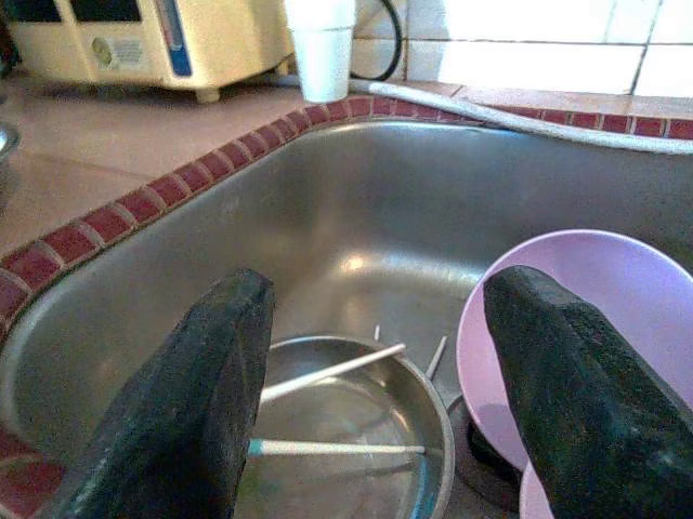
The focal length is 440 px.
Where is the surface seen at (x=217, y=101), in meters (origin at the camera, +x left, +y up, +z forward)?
(0.115, 0.133, 0.377)

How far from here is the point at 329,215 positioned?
0.363m

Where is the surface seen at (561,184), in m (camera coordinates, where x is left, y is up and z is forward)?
(-0.155, 0.051, 0.315)

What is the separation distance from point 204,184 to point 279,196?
0.075 m

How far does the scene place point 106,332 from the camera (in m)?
0.200

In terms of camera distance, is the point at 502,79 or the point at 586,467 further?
the point at 502,79

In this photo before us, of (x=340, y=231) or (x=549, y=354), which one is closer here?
(x=549, y=354)

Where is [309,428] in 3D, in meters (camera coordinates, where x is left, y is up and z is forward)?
(0.023, -0.102, 0.252)

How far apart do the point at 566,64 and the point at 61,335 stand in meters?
0.404

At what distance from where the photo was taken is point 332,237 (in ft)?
1.217

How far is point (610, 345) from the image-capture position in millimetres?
67

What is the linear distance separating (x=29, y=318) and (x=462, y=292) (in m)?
0.293

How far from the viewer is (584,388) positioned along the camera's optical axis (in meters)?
0.064

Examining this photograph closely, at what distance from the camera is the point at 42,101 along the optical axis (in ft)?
1.283

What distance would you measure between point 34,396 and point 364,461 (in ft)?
0.530

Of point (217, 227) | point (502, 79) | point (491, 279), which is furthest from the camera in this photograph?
point (502, 79)

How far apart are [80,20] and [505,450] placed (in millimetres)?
425

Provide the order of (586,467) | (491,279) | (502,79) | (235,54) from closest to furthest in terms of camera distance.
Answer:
1. (586,467)
2. (491,279)
3. (235,54)
4. (502,79)

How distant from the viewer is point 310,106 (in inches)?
13.83

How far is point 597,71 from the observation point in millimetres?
358

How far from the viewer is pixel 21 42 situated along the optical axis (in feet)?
1.260

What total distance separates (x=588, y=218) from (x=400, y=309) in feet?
0.513
